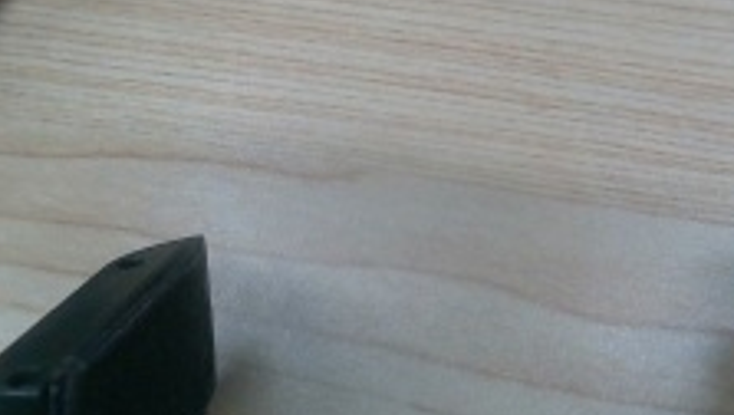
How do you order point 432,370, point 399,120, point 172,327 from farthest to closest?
point 399,120 → point 432,370 → point 172,327

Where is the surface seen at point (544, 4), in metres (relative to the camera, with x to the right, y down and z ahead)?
(0.034, -0.039, 0.138)

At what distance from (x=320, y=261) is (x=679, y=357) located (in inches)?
2.20

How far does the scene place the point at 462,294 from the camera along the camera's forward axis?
108 mm

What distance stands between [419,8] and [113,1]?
0.059 m

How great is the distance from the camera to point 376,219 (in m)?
0.116

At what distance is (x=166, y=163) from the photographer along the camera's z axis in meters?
0.124

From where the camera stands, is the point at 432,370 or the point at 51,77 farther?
the point at 51,77

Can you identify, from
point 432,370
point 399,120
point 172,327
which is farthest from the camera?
point 399,120

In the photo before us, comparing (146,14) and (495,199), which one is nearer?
(495,199)

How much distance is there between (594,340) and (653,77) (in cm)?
5.3

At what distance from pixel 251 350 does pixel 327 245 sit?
20 mm

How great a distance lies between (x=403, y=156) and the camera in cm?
12.2

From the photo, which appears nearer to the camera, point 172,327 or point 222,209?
point 172,327

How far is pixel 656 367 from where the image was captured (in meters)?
0.100

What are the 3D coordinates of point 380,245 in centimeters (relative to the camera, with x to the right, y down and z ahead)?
(0.2, 0.6, 11.3)

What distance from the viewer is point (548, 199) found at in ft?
0.379

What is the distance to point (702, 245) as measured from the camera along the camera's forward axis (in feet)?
0.359

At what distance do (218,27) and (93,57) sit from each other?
2.3cm

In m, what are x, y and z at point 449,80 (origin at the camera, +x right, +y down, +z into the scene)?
(0.015, -0.023, 0.129)

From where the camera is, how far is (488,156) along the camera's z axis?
121 millimetres

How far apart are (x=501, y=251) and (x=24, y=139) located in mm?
84

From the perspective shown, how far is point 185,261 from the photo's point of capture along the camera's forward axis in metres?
0.085
